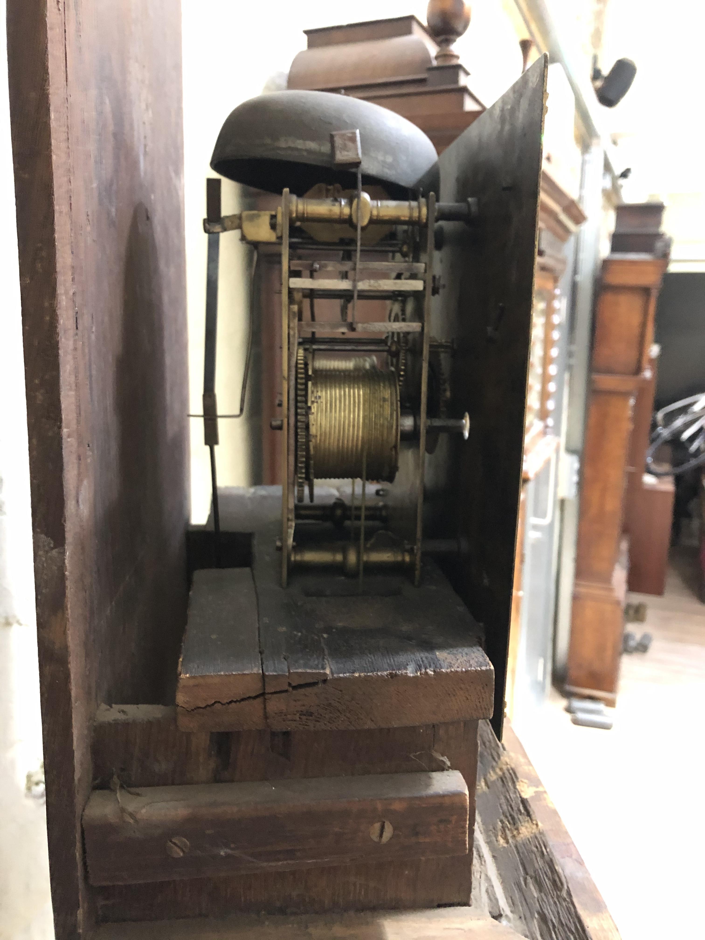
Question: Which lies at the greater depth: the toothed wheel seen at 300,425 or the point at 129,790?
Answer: The toothed wheel seen at 300,425 lies farther out.

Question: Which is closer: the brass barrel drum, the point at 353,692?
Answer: The point at 353,692 is in front.

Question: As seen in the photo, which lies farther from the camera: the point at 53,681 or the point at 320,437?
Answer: The point at 320,437 is the farther one.

